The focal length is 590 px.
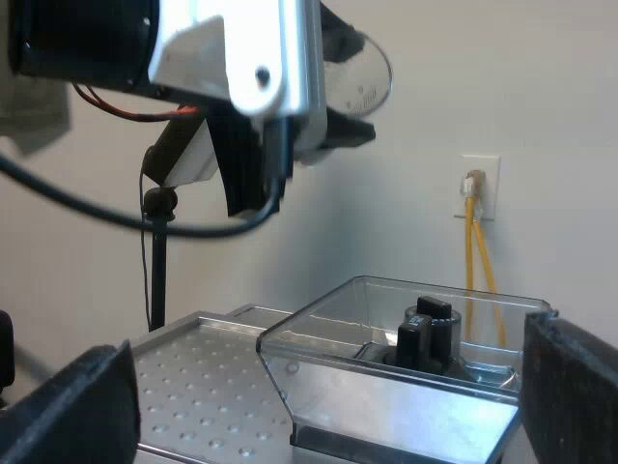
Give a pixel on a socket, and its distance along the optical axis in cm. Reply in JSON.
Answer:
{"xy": [480, 184], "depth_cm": 111.0}

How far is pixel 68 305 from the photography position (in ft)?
5.54

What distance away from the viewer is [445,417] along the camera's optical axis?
271 millimetres

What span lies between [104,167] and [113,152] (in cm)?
5.3

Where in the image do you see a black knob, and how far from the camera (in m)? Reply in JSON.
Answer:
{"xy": [426, 333], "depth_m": 0.327}

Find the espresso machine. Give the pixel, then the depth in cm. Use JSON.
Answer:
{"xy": [203, 377], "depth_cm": 40.5}

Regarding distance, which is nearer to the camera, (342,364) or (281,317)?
(342,364)

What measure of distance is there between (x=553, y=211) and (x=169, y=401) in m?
0.89

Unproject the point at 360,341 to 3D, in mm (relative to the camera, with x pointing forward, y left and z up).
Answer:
(401, -29, -67)

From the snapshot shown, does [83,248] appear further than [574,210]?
Yes

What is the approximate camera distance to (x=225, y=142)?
0.31 metres

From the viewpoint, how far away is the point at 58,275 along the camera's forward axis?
1.69 meters

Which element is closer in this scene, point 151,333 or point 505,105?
point 151,333

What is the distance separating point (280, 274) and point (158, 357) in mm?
918

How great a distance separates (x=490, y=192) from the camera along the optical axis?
1.12 m

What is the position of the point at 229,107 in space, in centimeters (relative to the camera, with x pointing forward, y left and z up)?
(29.8, 4.5, 6.8)

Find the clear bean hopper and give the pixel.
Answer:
(338, 329)

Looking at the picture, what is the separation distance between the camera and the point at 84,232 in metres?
1.61

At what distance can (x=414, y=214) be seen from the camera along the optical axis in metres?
1.19

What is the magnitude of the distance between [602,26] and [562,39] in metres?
0.06

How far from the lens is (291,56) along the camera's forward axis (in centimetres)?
21.5
